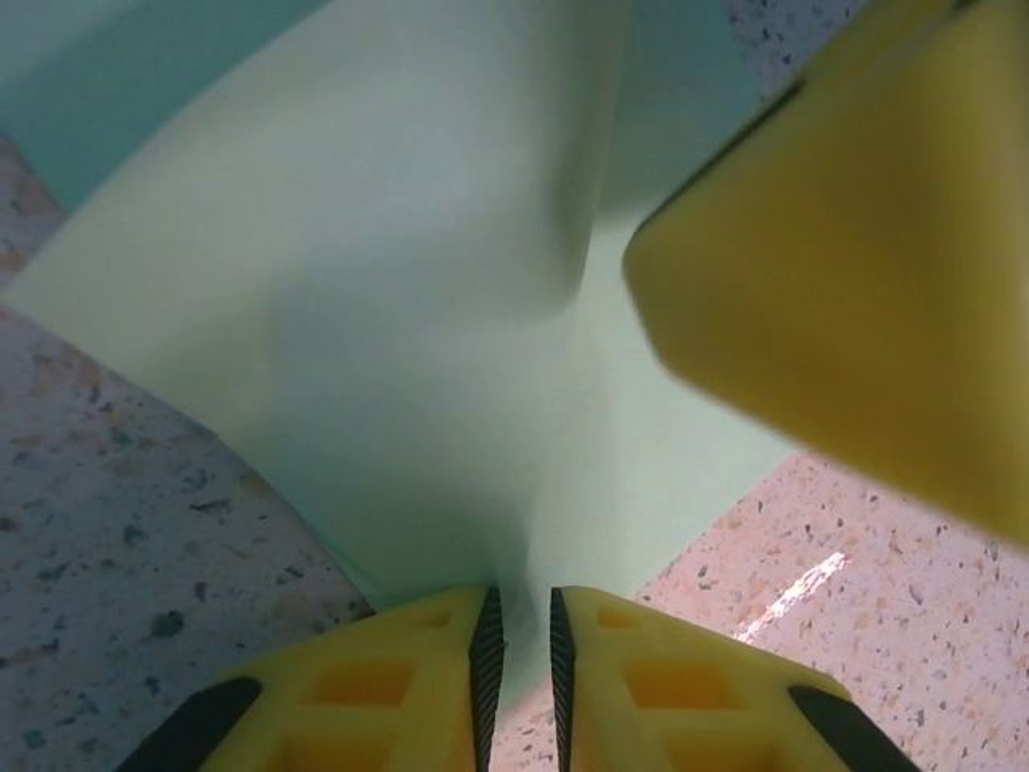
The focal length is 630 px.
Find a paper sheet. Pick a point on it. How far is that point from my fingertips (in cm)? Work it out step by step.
Where the fingertips would meet: at (522, 615), depth: about 9.3 cm
Paper sheet: at (333, 264), depth: about 7.9 cm
Ahead = object depth - fingertip depth = 7.9 - 9.3 = -1.4 cm
Right of the fingertips: about -2.4 cm
Down from the fingertips: about -4.9 cm
Distance = sqrt(ahead^2 + right^2 + down^2) = sqrt((-1.4)^2 + (-2.4)^2 + (-4.9)^2) = 5.6 cm
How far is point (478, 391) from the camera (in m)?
0.09
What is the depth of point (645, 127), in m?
0.10
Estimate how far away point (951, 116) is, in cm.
3.1
